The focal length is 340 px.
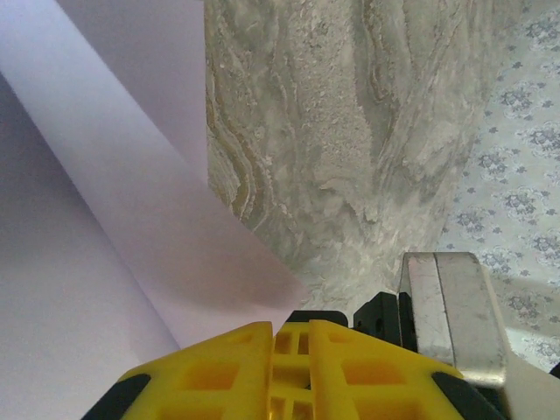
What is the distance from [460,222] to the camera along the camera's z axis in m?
0.65

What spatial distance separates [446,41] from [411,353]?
31.2cm

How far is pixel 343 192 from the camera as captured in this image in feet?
0.77

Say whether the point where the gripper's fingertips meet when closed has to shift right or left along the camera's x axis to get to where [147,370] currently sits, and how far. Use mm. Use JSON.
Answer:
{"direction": "left", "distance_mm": 27}

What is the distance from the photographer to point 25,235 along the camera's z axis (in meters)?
0.09

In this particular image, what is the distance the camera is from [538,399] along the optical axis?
3.25 inches

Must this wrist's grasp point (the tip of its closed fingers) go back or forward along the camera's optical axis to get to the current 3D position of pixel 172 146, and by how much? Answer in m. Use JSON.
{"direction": "forward", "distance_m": 0.024}

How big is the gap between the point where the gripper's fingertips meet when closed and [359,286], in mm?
252

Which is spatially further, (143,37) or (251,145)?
(251,145)

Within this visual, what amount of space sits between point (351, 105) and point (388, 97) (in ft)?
0.17

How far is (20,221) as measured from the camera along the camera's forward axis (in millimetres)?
87

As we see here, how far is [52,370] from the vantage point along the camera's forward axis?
0.11 metres

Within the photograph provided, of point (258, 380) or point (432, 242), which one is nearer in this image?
point (258, 380)

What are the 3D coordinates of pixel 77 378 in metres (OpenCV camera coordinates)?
(-0.071, 0.057, 0.116)

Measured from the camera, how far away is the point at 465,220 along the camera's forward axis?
0.65 m

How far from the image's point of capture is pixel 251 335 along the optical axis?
79 mm

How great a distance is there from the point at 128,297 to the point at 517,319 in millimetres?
694

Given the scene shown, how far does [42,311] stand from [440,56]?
332 millimetres

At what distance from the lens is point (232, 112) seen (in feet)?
0.43

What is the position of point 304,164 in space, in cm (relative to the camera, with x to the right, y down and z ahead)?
(1.1, -2.4, 18.5)

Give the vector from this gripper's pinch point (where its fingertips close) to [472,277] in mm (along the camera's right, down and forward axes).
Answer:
(57, -14, 12)

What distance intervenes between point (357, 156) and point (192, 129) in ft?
0.46

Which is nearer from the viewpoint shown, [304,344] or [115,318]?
[304,344]

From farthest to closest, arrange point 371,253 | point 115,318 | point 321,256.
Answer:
point 371,253
point 321,256
point 115,318

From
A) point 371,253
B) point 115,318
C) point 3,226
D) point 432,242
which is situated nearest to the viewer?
point 3,226

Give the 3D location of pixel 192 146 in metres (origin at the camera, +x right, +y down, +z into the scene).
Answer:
(-0.033, -0.023, 0.122)

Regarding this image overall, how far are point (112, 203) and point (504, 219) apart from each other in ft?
2.21
